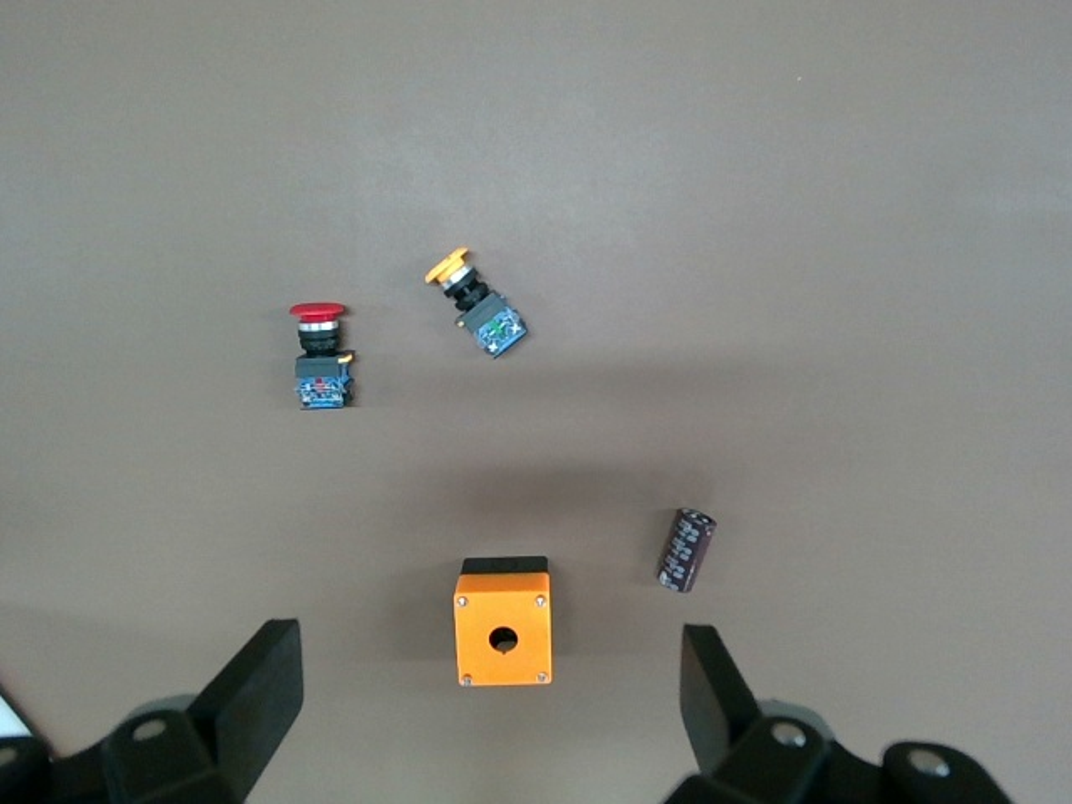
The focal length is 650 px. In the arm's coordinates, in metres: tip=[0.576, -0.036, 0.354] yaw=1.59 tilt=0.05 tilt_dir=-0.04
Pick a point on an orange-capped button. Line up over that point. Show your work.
Orange-capped button: pixel (473, 302)
Where the gripper would land: (523, 404)
Offset right in the picture ~ -0.035 m
Offset up in the picture ~ 0.081 m
Picture right, in the arm's axes = (cos(yaw), sin(yaw)) = (cos(1.59), sin(1.59)) = (-0.019, 1.000)
Picture up, in the arm's axes = (-sin(yaw), cos(yaw)) = (-1.000, -0.019)
Move = offset right * picture right + offset up * picture up = -0.035 * (-0.019, 1.000) + 0.081 * (-1.000, -0.019) = (-0.080, -0.037) m
Target = tip + move = (0.576, -0.036) + (-0.080, -0.037) = (0.496, -0.073) m
Length of the move = sqrt((-0.080)**2 + (-0.037)**2) = 0.088 m
Lined up already (within 0.02 m)? 0.088 >= 0.02, so no
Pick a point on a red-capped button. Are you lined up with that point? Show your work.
Red-capped button: pixel (320, 355)
Where the gripper would land: (523, 404)
Offset right in the picture ~ -0.152 m
Offset up in the picture ~ 0.042 m
Picture right, in the arm's axes = (cos(yaw), sin(yaw)) = (cos(1.59), sin(1.59)) = (-0.019, 1.000)
Picture up, in the arm's axes = (-sin(yaw), cos(yaw)) = (-1.000, -0.019)
Move = offset right * picture right + offset up * picture up = -0.152 * (-0.019, 1.000) + 0.042 * (-1.000, -0.019) = (-0.039, -0.153) m
Target = tip + move = (0.576, -0.036) + (-0.039, -0.153) = (0.537, -0.189) m
Length of the move = sqrt((-0.039)**2 + (-0.153)**2) = 0.158 m
Lined up (within 0.02 m)? 0.158 >= 0.02, so no
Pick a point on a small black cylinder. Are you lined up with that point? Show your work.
Small black cylinder: pixel (685, 550)
Where the gripper would land: (523, 404)
Offset right in the picture ~ 0.129 m
Offset up in the picture ~ -0.115 m
Picture right, in the arm's axes = (cos(yaw), sin(yaw)) = (cos(1.59), sin(1.59)) = (-0.019, 1.000)
Picture up, in the arm's axes = (-sin(yaw), cos(yaw)) = (-1.000, -0.019)
Move = offset right * picture right + offset up * picture up = 0.129 * (-0.019, 1.000) + (-0.115) * (-1.000, -0.019) = (0.113, 0.131) m
Target = tip + move = (0.576, -0.036) + (0.113, 0.131) = (0.689, 0.095) m
Length of the move = sqrt(0.113**2 + 0.131**2) = 0.173 m
Lined up (within 0.02 m)? 0.173 >= 0.02, so no
